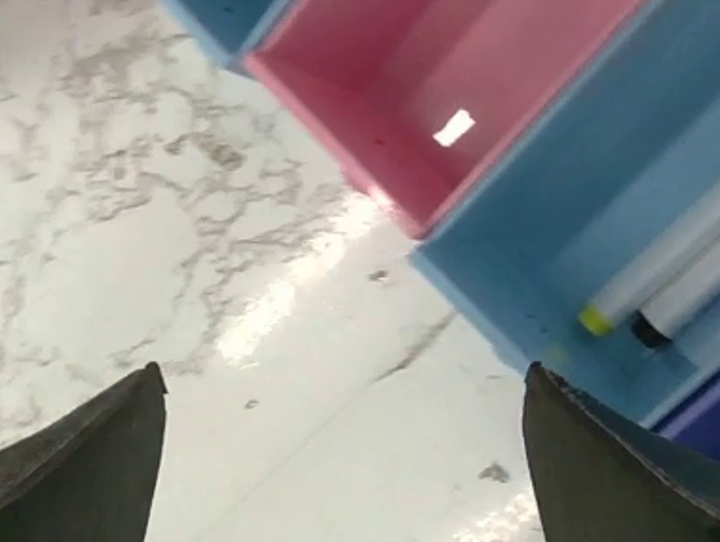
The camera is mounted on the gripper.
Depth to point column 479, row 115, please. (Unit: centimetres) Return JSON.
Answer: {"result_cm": 26}
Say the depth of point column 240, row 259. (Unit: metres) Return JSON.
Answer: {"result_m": 0.31}
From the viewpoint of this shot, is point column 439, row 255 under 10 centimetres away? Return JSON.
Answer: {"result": false}
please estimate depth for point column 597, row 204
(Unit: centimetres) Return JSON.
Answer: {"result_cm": 25}
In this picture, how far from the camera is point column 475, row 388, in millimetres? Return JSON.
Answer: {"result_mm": 273}
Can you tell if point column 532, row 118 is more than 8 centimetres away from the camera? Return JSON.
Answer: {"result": true}
